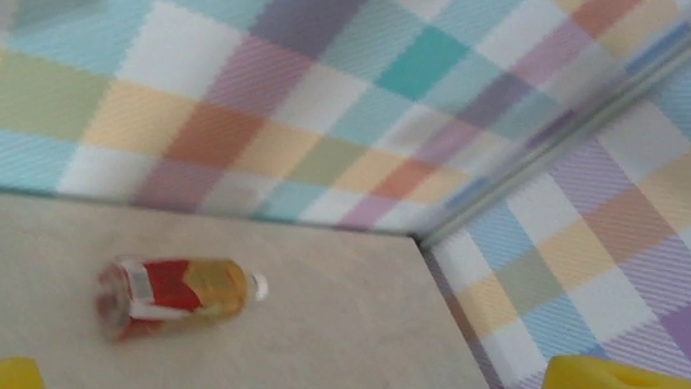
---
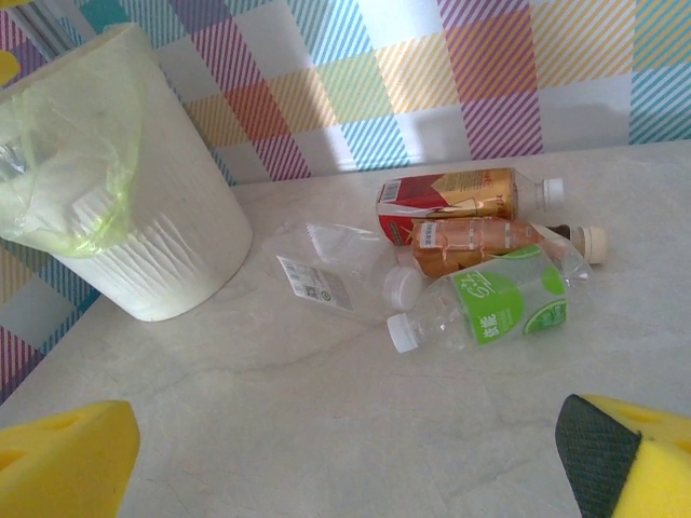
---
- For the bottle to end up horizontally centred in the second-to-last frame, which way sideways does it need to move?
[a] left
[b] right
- [b]
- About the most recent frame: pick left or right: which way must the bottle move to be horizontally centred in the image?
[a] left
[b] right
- [a]
